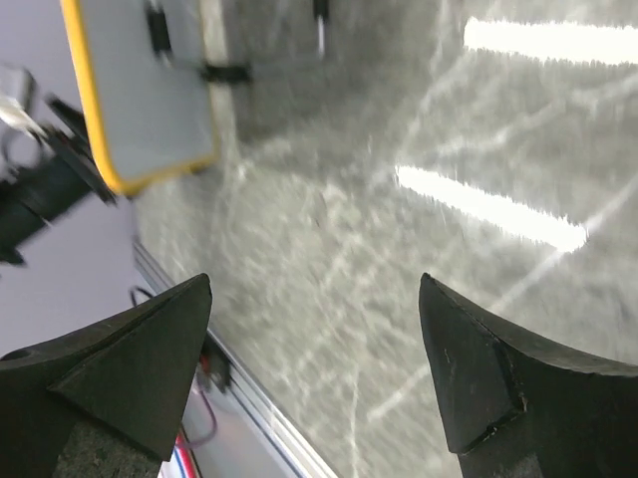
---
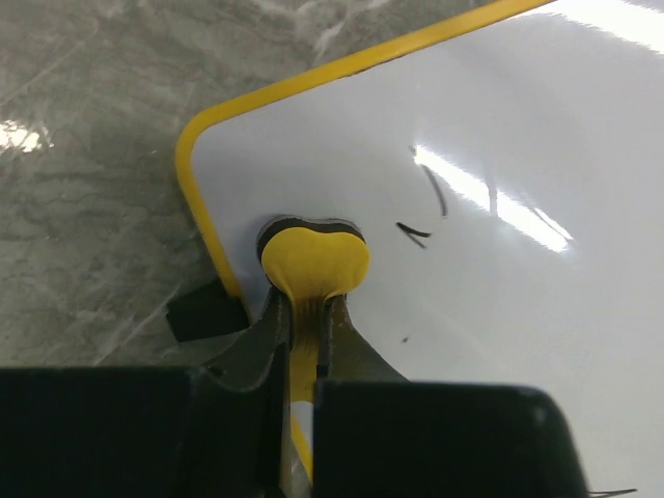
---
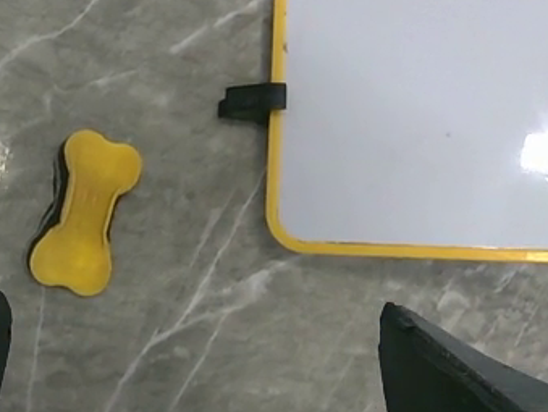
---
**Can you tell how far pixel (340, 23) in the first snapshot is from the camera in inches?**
about 10.1 inches

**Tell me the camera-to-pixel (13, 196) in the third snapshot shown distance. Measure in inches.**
about 11.3 inches

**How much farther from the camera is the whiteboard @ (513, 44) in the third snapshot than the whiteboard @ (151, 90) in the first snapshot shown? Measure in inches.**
3.2 inches

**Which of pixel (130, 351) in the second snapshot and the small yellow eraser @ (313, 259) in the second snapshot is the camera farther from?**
pixel (130, 351) in the second snapshot

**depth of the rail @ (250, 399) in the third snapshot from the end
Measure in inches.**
about 20.7 inches

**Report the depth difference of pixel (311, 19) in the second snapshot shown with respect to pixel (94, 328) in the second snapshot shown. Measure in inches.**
about 1.1 inches

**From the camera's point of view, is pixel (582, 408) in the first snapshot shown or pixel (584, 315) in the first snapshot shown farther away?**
pixel (584, 315) in the first snapshot shown

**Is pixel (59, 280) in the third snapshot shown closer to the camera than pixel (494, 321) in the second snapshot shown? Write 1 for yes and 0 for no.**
0

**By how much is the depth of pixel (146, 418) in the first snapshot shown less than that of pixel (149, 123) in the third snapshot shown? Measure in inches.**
8.8 inches

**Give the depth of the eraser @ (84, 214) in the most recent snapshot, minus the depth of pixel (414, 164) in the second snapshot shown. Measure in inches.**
5.4 inches

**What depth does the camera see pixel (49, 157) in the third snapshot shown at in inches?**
about 11.7 inches

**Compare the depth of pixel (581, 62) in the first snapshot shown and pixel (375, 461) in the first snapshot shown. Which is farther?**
pixel (375, 461) in the first snapshot shown

